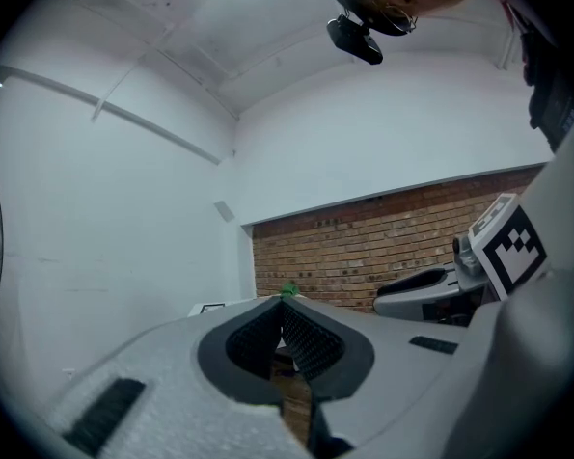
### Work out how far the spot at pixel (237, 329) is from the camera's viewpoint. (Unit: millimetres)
Roughly 64 millimetres.

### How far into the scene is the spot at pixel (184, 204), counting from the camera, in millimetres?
Roughly 1055 millimetres.

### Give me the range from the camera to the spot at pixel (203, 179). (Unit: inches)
Roughly 49.3 inches.

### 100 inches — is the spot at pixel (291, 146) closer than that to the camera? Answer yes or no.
Yes.

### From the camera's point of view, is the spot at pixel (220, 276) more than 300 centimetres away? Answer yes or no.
No.

